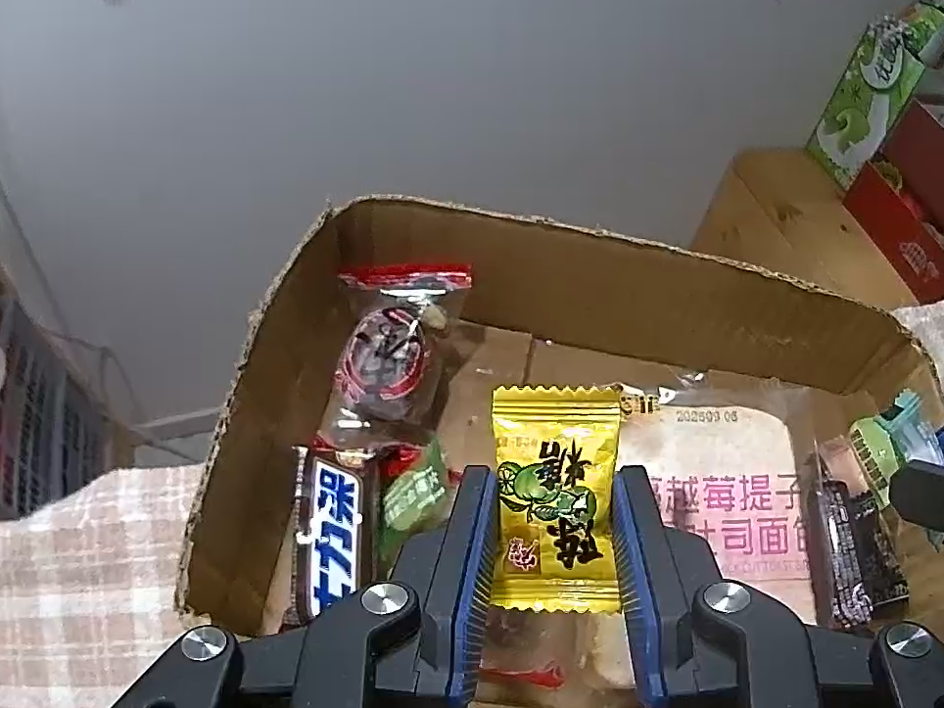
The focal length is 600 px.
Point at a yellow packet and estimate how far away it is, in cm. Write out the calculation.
Position in the image: (557, 440)
Opposite edges: (555, 611), (557, 388)
Span in pixels = √((557 - 555)² + (611 - 388)²) = 223 px
True span ≈ 4.7 cm
Depth = focal length · true span / span in pixels = 600 · 4.7 / 223 = 12.6 cm
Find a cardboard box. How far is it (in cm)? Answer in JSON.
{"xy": [563, 290], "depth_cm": 25.0}
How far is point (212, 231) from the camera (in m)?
0.60
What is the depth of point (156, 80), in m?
0.43
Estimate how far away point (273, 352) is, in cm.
19.0
